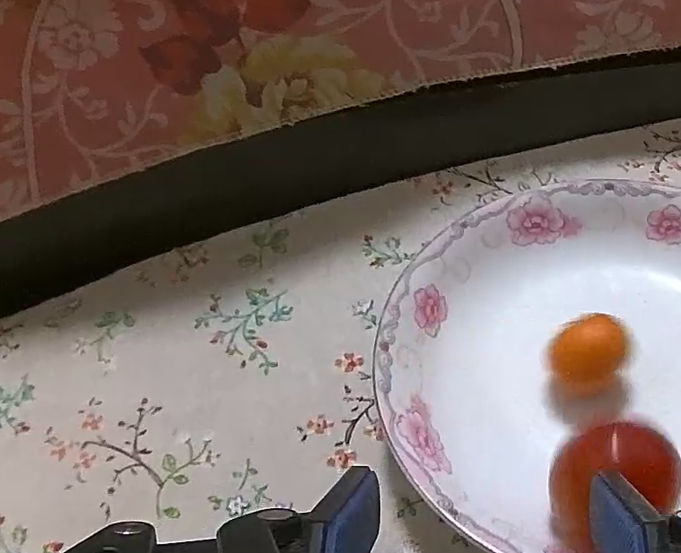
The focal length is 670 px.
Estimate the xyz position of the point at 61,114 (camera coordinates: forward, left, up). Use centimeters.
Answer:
(29.2, 13.4, 7.6)

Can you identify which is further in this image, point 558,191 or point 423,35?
point 423,35

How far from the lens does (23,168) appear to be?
0.299 metres

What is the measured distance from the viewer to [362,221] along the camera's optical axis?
32.3 cm

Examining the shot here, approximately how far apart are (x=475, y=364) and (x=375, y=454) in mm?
50

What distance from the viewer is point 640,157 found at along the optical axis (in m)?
0.323

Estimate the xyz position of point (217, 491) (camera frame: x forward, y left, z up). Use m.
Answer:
(0.237, 0.048, -0.078)

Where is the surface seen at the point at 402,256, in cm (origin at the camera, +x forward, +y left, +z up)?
(30.5, -2.8, 0.9)

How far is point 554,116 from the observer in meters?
0.326

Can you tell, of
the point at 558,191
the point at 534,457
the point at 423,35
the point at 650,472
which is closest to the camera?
the point at 650,472

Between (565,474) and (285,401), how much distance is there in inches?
4.59

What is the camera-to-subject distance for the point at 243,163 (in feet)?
1.052

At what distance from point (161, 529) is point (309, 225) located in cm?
16.0

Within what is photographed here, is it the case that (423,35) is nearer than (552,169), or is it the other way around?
(423,35)

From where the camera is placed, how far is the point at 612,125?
1.097 feet

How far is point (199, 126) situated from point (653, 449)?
23.3cm

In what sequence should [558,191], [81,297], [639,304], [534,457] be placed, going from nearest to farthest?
[534,457]
[639,304]
[558,191]
[81,297]

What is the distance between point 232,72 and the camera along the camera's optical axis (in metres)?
0.291

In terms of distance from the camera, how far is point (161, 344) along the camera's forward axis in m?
0.294

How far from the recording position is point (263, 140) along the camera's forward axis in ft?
1.032

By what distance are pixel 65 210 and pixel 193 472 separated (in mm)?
150

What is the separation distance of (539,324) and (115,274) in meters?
0.209
